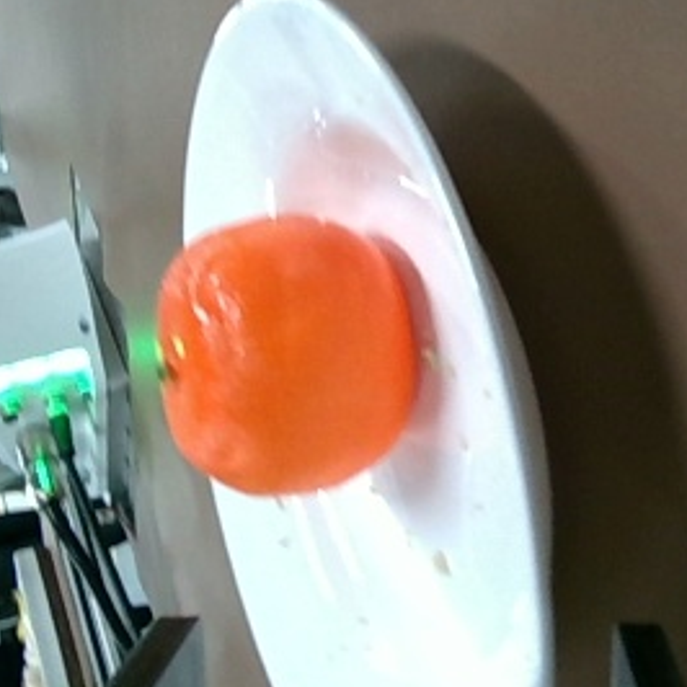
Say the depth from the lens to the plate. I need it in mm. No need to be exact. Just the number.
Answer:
261
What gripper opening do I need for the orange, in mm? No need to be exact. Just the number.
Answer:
64
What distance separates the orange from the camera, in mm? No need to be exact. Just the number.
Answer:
215
